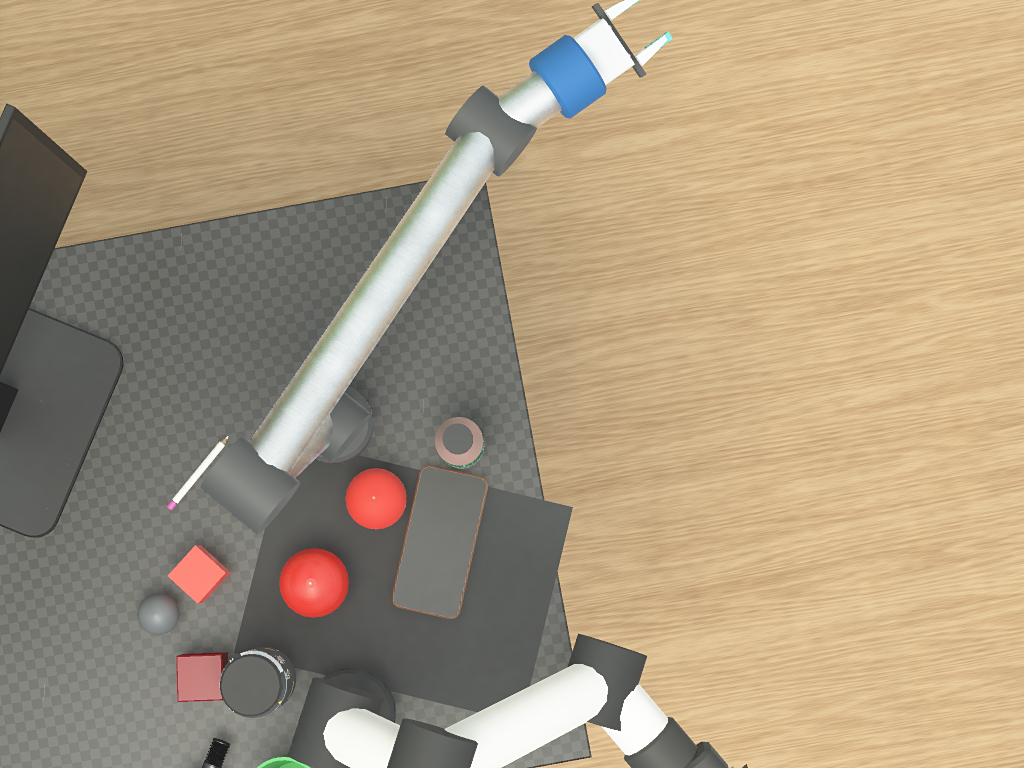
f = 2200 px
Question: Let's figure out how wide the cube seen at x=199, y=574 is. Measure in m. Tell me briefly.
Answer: Roughly 0.04 meters.

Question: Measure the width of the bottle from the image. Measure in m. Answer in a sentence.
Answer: That'd be about 0.05 meters.

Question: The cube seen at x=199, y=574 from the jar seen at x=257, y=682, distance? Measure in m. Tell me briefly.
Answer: About 0.15 meters.

